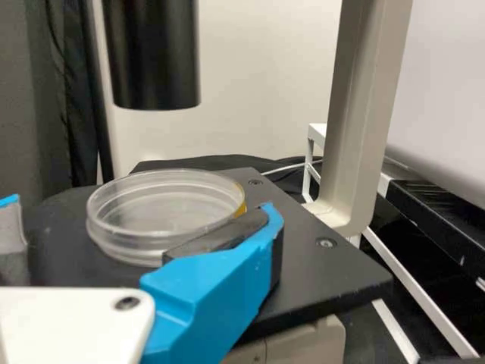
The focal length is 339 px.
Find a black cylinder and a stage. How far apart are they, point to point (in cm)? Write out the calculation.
Black cylinder: pixel (152, 54), depth ≈ 14.4 cm
Stage: pixel (327, 280), depth ≈ 15.3 cm
Offset in the image plane ≈ 12.4 cm
Depth offset = 15.3 − 14.4 = 0.9 cm
Straight-line distance = √(offset in the image plane² + depth offset²) = √(12.4² + 0.9²) = 12.4 cm
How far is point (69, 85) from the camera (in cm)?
77.0
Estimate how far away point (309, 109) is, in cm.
88.0
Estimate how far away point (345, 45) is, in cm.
21.6
